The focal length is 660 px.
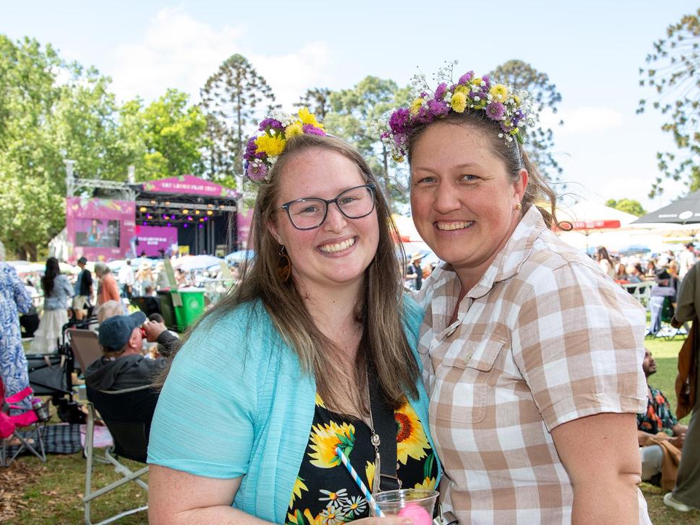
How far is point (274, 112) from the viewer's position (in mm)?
2110

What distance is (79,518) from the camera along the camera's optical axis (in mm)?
5089

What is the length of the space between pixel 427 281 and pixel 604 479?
1.09 meters

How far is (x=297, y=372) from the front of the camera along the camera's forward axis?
1795mm

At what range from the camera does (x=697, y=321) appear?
479 centimetres

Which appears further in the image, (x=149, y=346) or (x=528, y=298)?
(x=149, y=346)

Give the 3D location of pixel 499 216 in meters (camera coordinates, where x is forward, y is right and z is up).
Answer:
(1.92, 0.44, 0.14)

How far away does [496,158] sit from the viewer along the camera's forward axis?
1.93 m

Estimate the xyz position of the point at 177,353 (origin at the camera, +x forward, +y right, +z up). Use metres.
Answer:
(1.77, -0.45, -0.24)

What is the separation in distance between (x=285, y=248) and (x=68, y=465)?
543 centimetres

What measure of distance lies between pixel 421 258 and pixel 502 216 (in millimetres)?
20669

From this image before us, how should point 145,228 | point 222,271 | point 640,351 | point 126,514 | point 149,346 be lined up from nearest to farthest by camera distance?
1. point 640,351
2. point 126,514
3. point 149,346
4. point 222,271
5. point 145,228

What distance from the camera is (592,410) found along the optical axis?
1407 millimetres

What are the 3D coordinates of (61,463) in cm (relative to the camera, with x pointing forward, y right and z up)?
(654, -277, -194)

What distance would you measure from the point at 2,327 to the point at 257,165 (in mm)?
6150

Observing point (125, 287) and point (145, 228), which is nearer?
point (125, 287)

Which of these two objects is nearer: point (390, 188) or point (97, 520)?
point (390, 188)

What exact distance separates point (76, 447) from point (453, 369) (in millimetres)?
6313

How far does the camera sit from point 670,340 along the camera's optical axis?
12.6 m

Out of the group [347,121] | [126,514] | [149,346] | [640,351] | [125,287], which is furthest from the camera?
[347,121]

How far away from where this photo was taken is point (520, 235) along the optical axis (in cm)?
183

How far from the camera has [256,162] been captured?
2.06m

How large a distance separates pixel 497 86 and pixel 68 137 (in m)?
36.3
